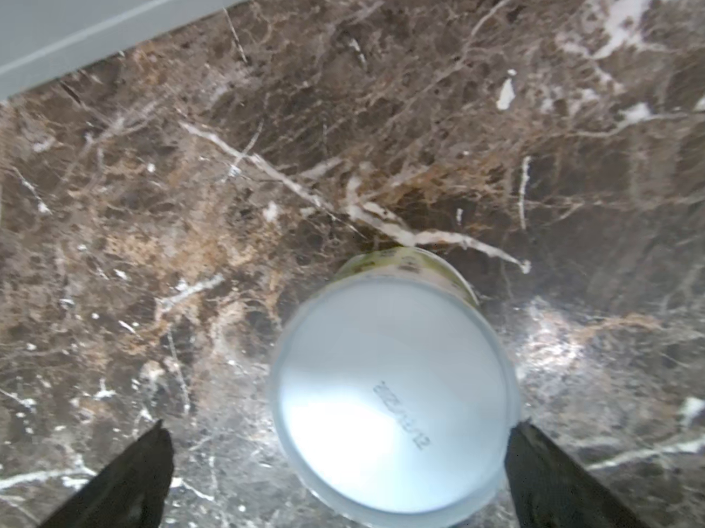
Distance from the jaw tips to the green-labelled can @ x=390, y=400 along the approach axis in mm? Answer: 13
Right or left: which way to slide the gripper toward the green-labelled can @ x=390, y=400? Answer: right
